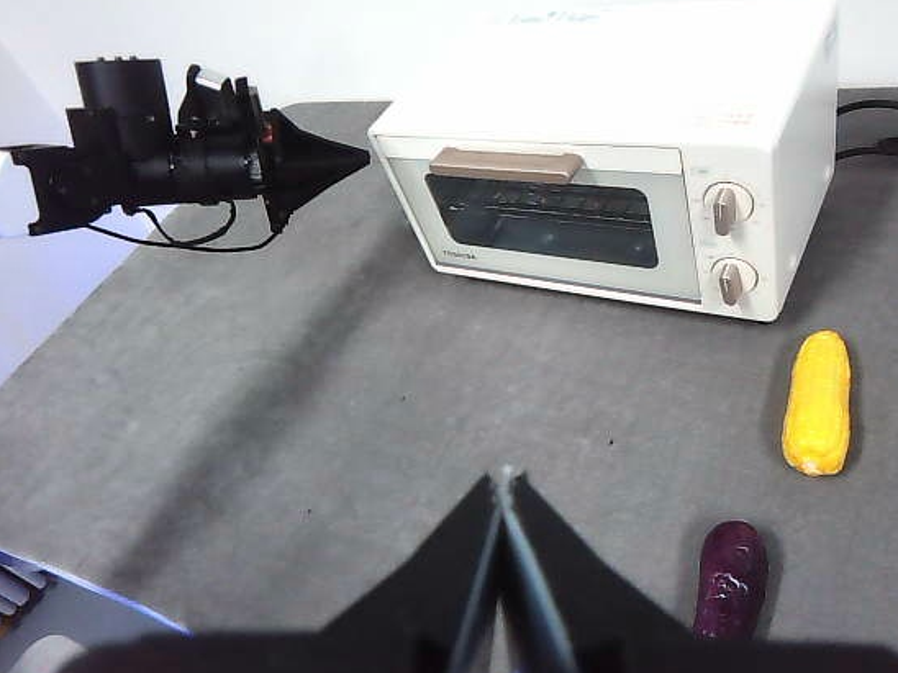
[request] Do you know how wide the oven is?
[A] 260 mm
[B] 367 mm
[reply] [A] 260 mm
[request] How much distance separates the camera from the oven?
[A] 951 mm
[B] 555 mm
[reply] [B] 555 mm
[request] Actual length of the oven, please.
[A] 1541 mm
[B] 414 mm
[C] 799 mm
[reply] [B] 414 mm
